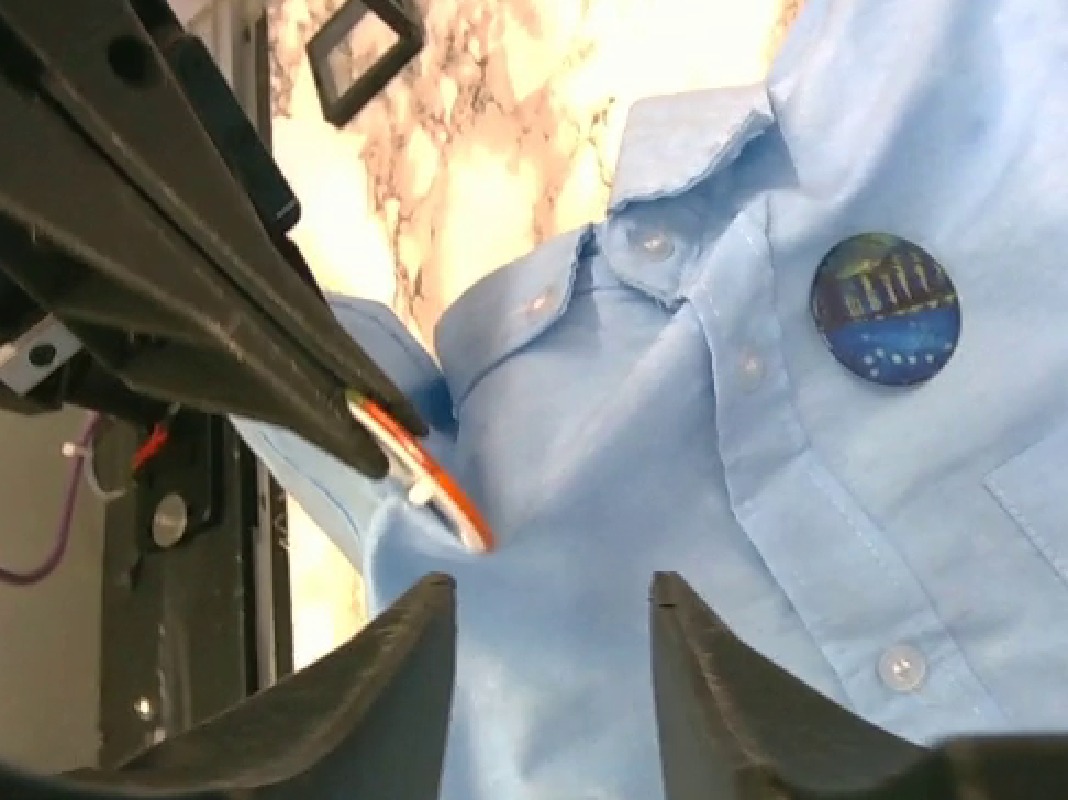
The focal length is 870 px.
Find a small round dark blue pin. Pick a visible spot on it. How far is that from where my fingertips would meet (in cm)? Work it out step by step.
Where the fingertips would meet: at (550, 593), depth ≈ 14.9 cm
Small round dark blue pin: at (884, 304), depth ≈ 24.5 cm
Ahead = object depth − fingertip depth = 24.5 − 14.9 = 9.6 cm
Right of the fingertips ≈ 9.1 cm
Down from the fingertips ≈ -6.9 cm
Distance = √(ahead² + right² + down²) = √(9.6² + 9.1² + (-6.9)²) = 14.9 cm
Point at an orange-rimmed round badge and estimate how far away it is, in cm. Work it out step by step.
Position in the image: (431, 486)
Edge pixels: (347, 405), (490, 548)
Size in the image = √((490 − 347)² + (548 − 405)²) = 202 px
Physical size ≈ 3.8 cm
Depth = focal length × physical size ÷ size in the image = 870 × 3.8 ÷ 202 = 16.4 cm
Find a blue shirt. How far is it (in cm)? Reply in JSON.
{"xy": [1022, 541], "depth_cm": 21.8}
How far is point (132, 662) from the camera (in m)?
0.472
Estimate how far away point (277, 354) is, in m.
0.158
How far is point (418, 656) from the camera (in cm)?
11.3
